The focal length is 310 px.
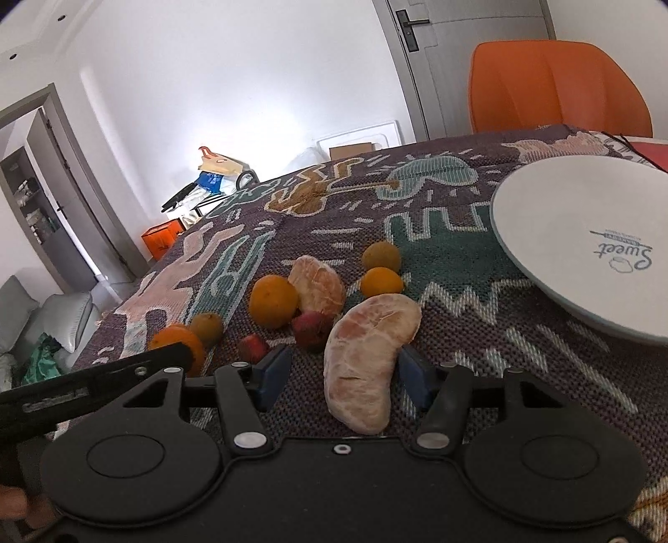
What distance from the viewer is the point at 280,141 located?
1714 millimetres

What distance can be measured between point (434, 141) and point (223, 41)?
5.481 ft

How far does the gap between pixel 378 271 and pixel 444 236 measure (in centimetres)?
7.0

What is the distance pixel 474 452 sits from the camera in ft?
0.16

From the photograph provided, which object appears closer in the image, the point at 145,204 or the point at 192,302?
the point at 192,302

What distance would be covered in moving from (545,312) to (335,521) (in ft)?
0.54

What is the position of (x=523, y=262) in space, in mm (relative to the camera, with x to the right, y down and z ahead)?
(93, -7, 141)

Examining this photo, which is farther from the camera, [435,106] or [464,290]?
[435,106]

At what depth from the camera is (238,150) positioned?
5.896 ft

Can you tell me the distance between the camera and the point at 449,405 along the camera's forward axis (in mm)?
70

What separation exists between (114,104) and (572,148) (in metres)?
2.71

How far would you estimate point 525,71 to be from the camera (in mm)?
501

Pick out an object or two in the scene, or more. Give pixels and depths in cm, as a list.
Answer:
- orange chair (556,87): 49.8 cm
- peeled pomelo segment (367,359): 12.8 cm
- white plate (584,234): 18.1 cm

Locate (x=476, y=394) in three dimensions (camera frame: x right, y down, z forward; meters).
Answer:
(0.040, 0.035, 0.082)

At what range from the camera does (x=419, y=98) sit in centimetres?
138.6

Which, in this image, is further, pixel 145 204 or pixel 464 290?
pixel 145 204

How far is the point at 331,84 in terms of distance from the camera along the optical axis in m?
1.44

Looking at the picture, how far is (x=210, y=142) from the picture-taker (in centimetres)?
178.8
